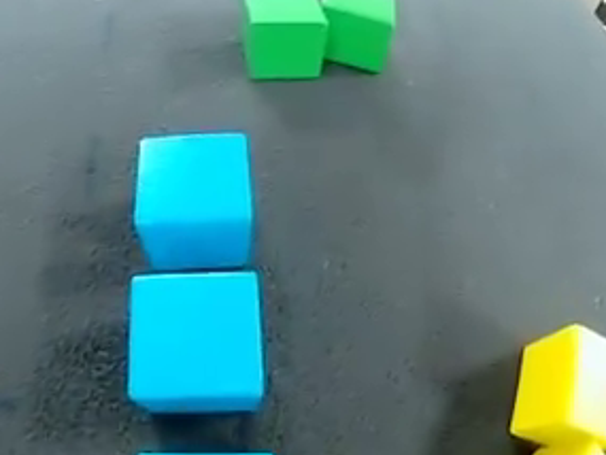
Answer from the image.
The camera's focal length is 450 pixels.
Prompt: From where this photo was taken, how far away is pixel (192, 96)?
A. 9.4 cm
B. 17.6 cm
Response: B.

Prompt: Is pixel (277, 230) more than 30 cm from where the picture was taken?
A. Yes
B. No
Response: B.

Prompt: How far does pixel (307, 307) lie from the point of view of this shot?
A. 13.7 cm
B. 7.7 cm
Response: A.

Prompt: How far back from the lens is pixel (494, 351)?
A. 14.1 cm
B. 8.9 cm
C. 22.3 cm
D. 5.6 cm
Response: A.

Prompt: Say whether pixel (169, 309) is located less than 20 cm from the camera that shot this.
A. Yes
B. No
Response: A.

